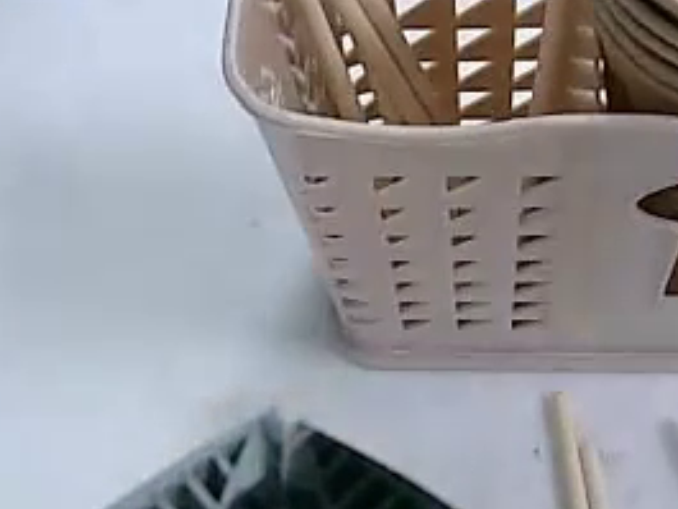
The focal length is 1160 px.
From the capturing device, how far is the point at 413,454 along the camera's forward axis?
32.2 centimetres

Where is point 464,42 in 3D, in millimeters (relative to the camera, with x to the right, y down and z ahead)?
(33, -56, 304)

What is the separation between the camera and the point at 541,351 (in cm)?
32.6

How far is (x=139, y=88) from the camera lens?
0.381 m

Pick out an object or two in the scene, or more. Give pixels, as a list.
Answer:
- basket [528,257]

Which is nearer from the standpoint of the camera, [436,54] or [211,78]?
[436,54]

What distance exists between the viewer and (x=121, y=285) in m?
0.347

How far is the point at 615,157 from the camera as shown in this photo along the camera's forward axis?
0.217 m

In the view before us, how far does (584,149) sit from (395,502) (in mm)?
111

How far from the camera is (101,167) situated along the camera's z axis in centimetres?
36.8

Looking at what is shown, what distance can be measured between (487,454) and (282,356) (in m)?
0.063

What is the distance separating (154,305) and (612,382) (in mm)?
133

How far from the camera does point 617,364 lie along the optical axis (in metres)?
0.324

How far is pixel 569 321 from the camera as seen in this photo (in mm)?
304

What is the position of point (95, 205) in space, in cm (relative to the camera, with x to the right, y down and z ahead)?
(-7.6, -1.5, 36.1)

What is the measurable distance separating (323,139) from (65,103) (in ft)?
0.623
